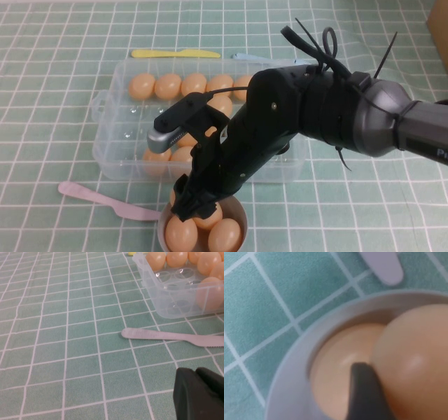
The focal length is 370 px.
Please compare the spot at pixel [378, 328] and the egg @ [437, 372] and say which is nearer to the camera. egg @ [437, 372]
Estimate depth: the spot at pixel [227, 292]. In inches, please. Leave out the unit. 8.1
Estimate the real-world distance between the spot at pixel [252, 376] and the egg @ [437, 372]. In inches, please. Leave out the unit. 4.8
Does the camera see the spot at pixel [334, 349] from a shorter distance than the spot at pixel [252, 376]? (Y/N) Y
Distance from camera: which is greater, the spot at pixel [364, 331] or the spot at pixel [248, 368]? spot at pixel [248, 368]
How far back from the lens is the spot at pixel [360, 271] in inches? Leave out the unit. 7.6
